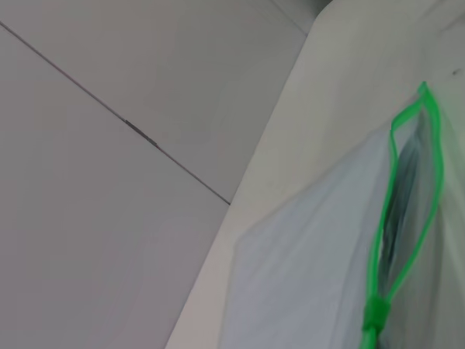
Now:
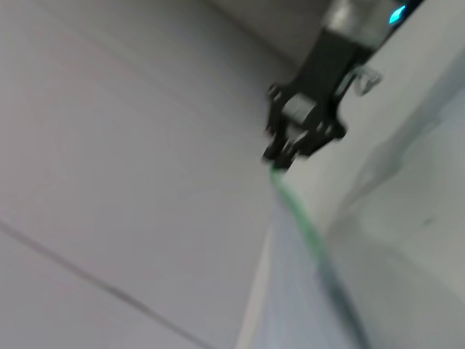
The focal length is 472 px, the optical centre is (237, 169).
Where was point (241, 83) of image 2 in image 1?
out of view
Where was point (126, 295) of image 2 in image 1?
[134, 131]
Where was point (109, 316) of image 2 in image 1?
[116, 147]
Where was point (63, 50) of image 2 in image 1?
out of view
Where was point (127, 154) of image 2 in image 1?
out of view
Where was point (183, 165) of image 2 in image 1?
[198, 16]
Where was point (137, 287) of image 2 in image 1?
[144, 125]
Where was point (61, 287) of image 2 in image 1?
[72, 113]
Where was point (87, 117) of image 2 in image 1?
out of view
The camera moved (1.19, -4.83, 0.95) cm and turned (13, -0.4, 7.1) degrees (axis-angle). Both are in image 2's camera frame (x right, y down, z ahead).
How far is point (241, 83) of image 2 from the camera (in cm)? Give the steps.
Match in image 1: out of view, so can't triangulate
Depth ≈ 95.6 cm
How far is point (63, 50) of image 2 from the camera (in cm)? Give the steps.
Match in image 1: out of view, so can't triangulate
Depth ≈ 72.6 cm
